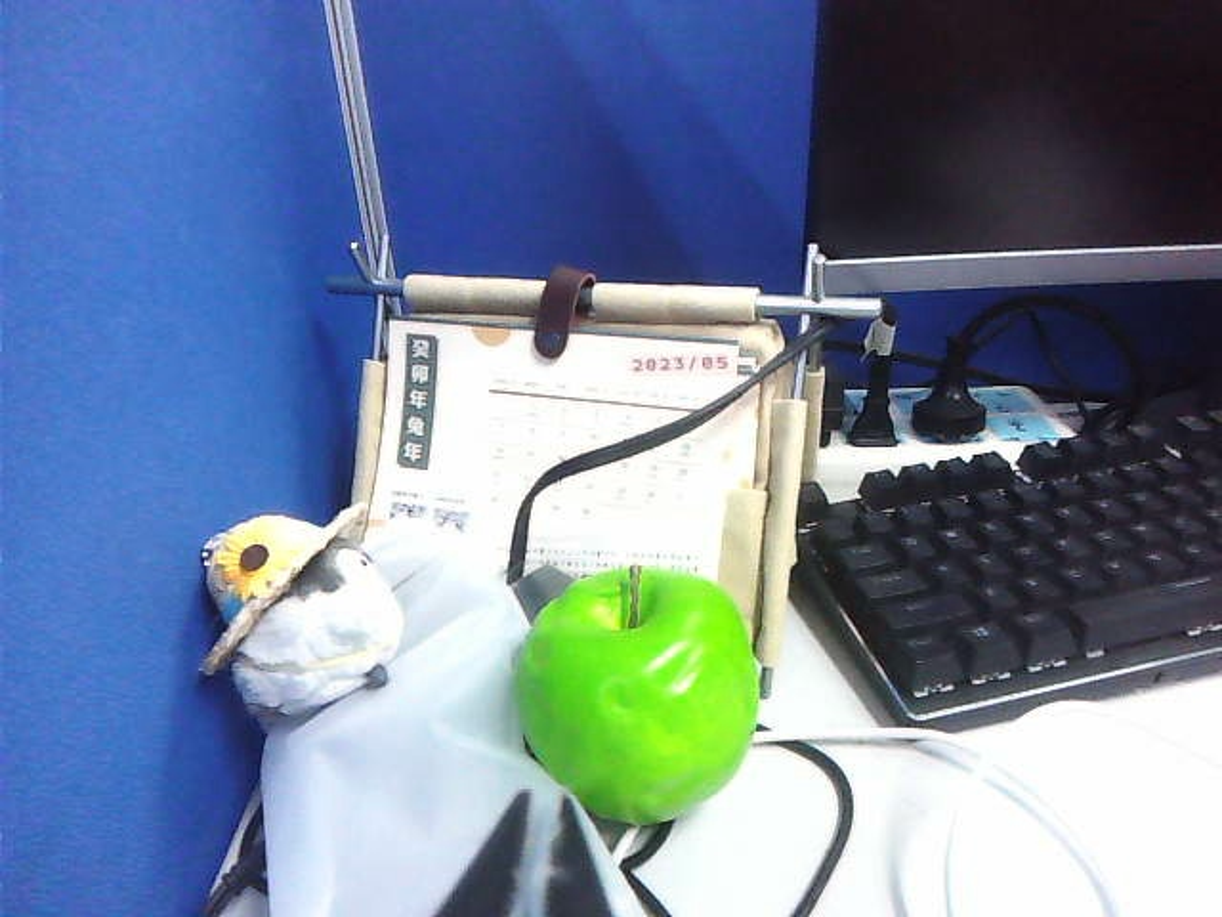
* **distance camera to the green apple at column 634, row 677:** 10 inches
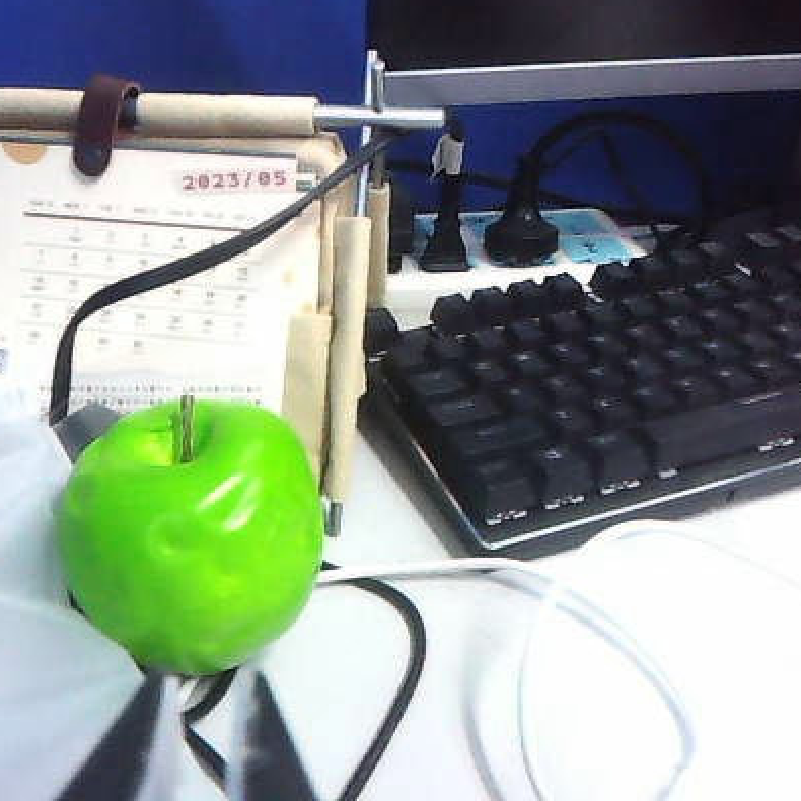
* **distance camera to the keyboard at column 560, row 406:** 14 inches
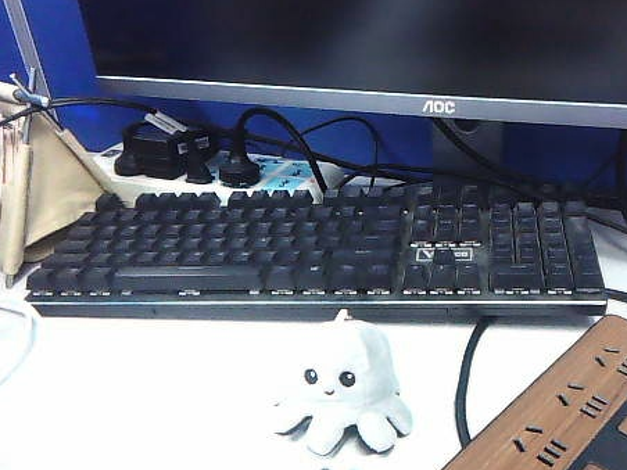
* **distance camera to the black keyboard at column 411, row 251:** 19 inches
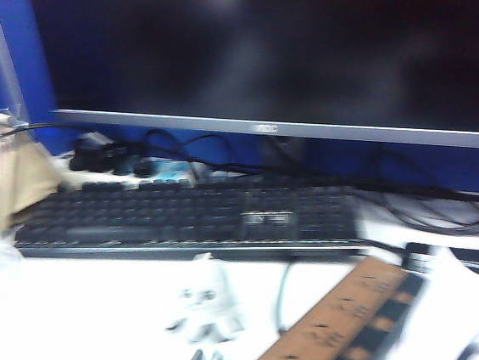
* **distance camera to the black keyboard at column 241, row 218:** 19 inches
